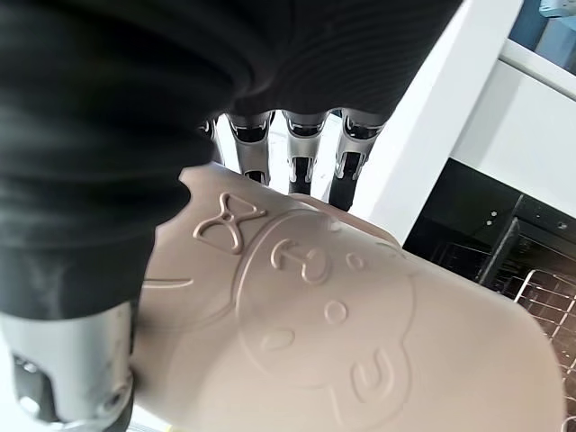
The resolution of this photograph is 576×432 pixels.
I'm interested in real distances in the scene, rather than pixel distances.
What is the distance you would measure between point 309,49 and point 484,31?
0.283m

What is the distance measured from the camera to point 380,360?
8.3 centimetres

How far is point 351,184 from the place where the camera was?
155 mm

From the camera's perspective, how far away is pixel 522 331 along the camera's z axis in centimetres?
9.3

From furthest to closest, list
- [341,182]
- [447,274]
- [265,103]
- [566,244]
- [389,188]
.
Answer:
[566,244], [389,188], [341,182], [447,274], [265,103]

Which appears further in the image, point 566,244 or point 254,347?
point 566,244

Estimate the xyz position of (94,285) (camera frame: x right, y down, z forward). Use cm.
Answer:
(-3.5, 1.1, 5.6)

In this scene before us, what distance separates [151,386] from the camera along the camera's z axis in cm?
7.8

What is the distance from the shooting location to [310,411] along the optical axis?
0.249 feet

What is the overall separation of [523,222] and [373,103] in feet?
1.096

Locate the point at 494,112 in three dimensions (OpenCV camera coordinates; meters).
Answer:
(0.223, -0.120, 0.285)

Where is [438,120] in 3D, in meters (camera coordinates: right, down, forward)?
(0.145, -0.099, 0.250)

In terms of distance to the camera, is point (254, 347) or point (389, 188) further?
point (389, 188)

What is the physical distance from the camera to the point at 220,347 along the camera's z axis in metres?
0.080

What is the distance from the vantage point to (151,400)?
0.078 metres

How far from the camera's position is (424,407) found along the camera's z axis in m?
0.079

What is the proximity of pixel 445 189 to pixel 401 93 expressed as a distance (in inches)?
10.19

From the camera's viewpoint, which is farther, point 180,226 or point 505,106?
point 505,106

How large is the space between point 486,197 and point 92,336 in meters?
0.360

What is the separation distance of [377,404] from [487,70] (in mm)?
294

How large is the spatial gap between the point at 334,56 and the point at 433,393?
0.092 meters

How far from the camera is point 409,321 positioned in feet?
0.287

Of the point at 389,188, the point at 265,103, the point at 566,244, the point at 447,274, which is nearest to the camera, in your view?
the point at 265,103
